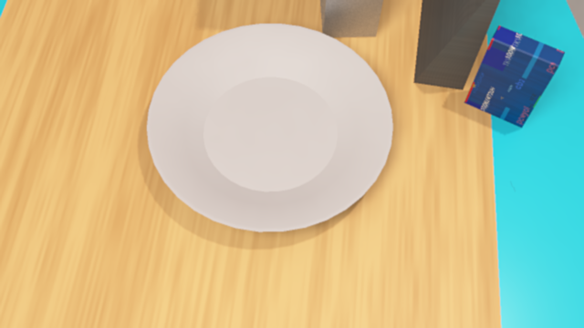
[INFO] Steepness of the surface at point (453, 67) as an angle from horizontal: 90 deg
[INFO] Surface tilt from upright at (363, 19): 0 deg
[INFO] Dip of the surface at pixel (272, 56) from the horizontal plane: 28 deg
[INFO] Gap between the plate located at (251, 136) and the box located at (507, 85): 62 millimetres
